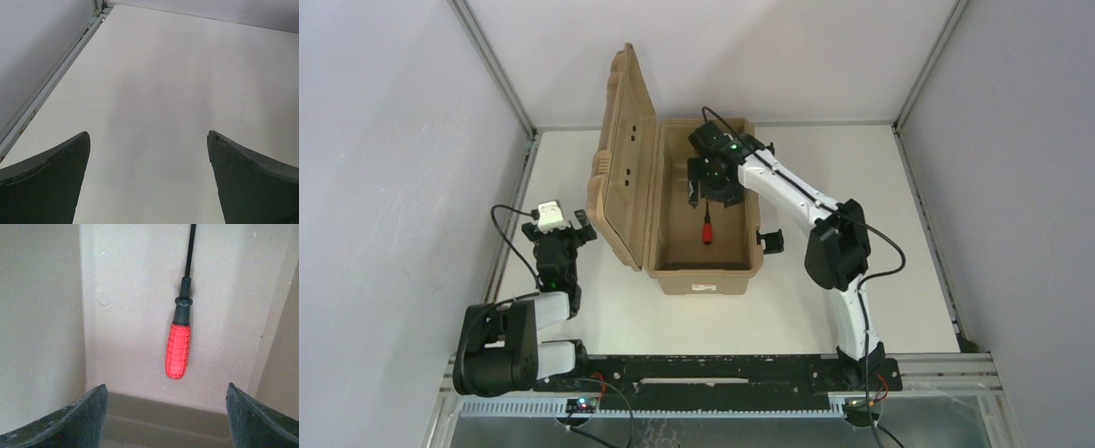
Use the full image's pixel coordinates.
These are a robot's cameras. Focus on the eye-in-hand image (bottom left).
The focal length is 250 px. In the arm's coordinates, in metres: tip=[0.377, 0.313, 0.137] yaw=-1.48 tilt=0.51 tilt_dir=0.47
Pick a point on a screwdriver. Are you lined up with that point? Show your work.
Screwdriver: pixel (178, 348)
Going straight down, the gripper lands at: (187, 339)
Offset right in the picture ≈ -0.008 m
Offset up in the picture ≈ -0.009 m
Picture right, in the arm's axes = (cos(yaw), sin(yaw)) = (cos(-1.48), sin(-1.48)) = (0.091, -0.996)
Picture up, in the arm's axes = (-sin(yaw), cos(yaw)) = (0.996, 0.091)
Move = offset right × picture right + offset up × picture up = -0.008 × (0.091, -0.996) + (-0.009) × (0.996, 0.091) = (-0.010, 0.007) m
Goal = tip + move = (0.377, 0.313) + (-0.010, 0.007) = (0.367, 0.320) m
Distance to move = √((-0.010)² + 0.007²) = 0.012 m
Lined up (within 0.02 m)? 0.012 < 0.02, so yes
